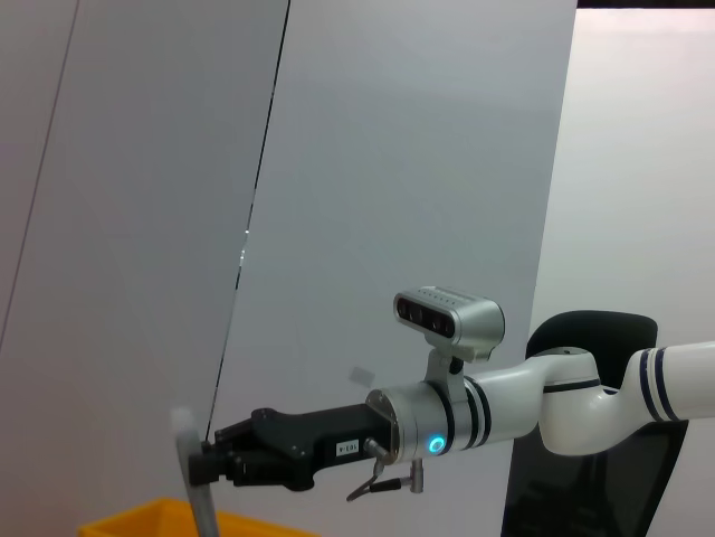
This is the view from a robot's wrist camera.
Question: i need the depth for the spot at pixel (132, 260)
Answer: Depth: 27.9 in.

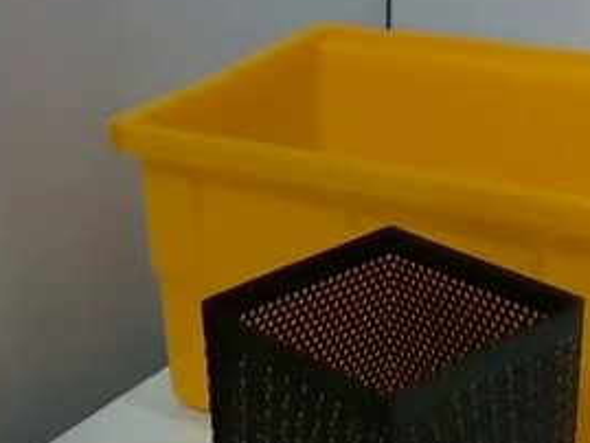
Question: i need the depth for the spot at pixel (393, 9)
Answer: Depth: 31.9 in.

